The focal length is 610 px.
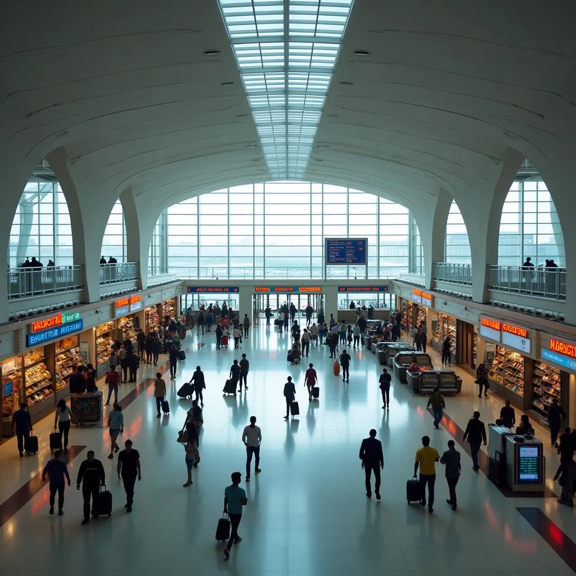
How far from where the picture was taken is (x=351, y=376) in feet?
68.9

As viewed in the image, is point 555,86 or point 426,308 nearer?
point 555,86

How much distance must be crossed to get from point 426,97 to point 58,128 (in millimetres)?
7988

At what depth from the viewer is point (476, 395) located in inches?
709

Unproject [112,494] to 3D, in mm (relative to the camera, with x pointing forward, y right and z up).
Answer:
(10008, -2893, -3393)

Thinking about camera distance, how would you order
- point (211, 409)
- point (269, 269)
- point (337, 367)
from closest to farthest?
point (211, 409), point (337, 367), point (269, 269)

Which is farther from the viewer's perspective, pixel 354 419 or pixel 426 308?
pixel 426 308

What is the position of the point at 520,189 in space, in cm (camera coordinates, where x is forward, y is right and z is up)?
(3556, 1361, 574)

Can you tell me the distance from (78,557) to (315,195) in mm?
35457

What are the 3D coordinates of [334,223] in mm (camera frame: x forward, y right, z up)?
(41781, 3228, 4426)

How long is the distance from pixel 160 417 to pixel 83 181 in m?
7.70

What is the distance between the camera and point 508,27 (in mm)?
8648

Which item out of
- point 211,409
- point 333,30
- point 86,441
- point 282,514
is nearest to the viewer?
point 282,514

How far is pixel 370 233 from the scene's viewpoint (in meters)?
41.8

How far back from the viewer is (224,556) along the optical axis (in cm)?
775

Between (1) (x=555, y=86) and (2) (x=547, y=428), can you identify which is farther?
(2) (x=547, y=428)

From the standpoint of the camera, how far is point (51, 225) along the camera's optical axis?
3697 centimetres

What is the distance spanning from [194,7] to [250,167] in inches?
819

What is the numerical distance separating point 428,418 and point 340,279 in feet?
80.5

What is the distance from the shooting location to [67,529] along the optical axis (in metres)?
8.65

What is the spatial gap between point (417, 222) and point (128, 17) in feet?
76.1

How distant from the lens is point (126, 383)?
19672 millimetres

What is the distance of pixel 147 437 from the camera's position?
44.0 feet
